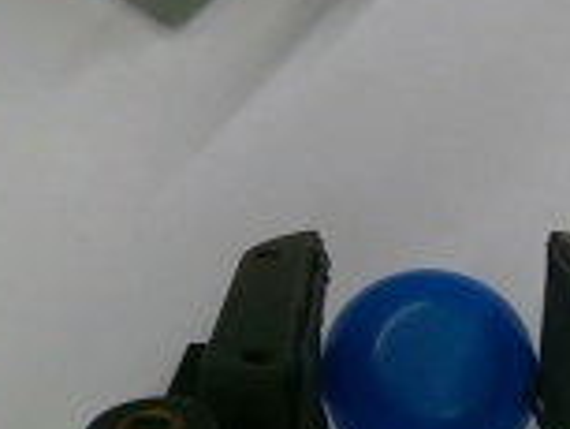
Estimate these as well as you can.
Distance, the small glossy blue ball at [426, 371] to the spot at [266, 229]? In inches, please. Straight line: 2.2 in.
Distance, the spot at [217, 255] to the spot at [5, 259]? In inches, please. Straight line: 1.5 in.
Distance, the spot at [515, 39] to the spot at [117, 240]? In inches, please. Straight line: 3.3 in.
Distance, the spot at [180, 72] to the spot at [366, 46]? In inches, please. Straight line: 1.4 in.
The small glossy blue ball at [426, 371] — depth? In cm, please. It's about 9.4 cm away.
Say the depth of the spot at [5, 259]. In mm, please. Looks like 147 mm.
